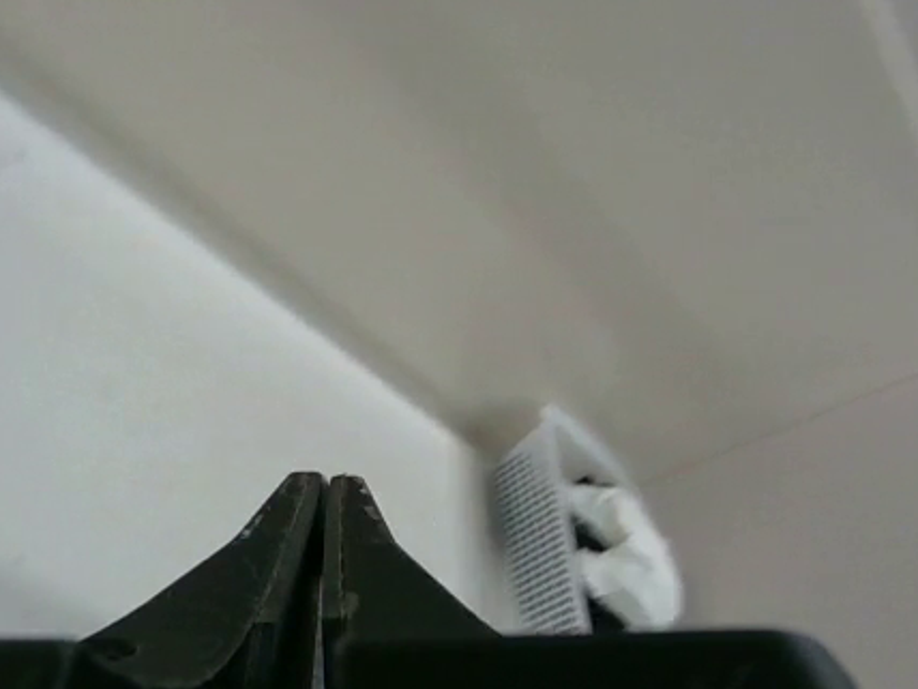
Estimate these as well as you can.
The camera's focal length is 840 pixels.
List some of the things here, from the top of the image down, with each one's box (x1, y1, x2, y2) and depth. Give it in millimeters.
white plastic basket: [493, 406, 635, 633]; 914 mm
white cloth: [566, 485, 682, 631]; 916 mm

